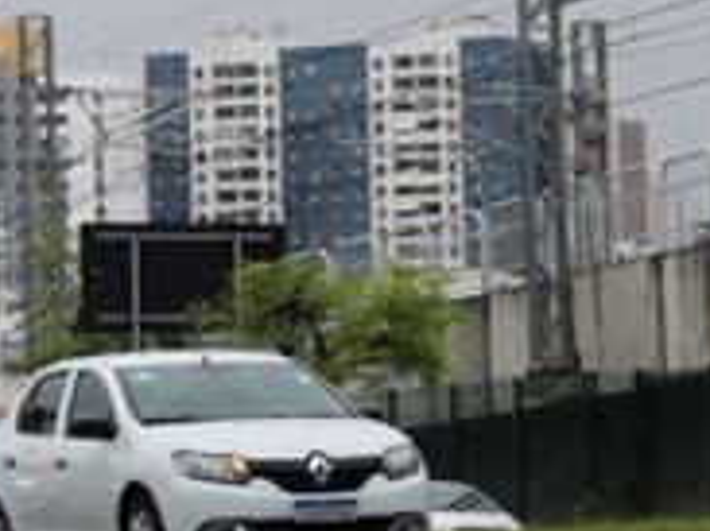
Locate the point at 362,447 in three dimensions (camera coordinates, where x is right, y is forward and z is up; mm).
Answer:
(48, 28747, -1131)

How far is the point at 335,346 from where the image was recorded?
68846mm

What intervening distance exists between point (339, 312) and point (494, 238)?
11.7 ft

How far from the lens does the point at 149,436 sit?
29166 millimetres

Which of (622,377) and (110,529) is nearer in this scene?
(110,529)

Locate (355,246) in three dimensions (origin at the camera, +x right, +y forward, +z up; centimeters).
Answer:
(0, 7251, 30)

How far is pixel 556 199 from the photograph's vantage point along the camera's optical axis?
64225 millimetres

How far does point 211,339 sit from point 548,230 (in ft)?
17.7

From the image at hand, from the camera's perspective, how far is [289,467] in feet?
93.5

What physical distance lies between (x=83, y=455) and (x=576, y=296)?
38792 millimetres

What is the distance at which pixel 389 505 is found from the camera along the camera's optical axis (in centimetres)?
2866

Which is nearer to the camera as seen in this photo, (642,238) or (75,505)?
(75,505)

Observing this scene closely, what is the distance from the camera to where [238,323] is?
6830 cm

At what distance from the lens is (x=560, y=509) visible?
6223cm

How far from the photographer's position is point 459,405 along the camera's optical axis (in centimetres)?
6816

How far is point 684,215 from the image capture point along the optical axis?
65.0 metres

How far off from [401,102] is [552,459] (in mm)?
16468

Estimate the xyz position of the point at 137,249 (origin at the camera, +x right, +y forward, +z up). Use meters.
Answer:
(-2.78, 59.30, 0.20)

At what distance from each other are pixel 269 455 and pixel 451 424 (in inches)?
1437

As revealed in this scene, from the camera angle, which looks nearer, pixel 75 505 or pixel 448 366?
pixel 75 505

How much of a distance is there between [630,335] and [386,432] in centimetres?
3761
